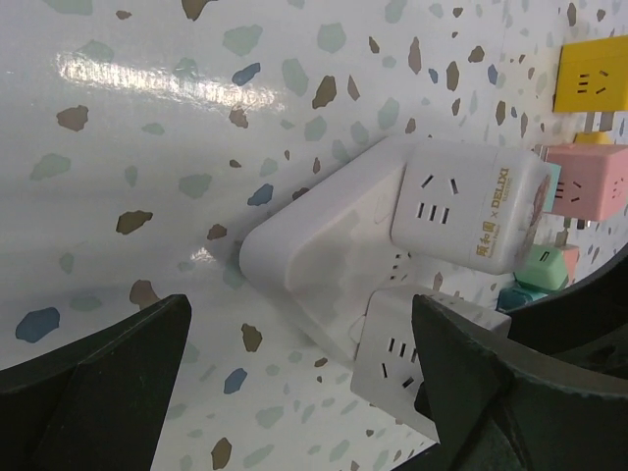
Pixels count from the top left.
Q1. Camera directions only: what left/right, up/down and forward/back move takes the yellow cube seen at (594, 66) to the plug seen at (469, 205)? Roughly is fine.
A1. left: 164 millimeters, down: 131 millimeters, back: 146 millimeters

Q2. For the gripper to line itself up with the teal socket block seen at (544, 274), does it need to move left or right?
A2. right

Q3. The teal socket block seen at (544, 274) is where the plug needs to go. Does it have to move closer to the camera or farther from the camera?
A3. farther

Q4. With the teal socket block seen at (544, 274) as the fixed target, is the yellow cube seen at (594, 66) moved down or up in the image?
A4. down

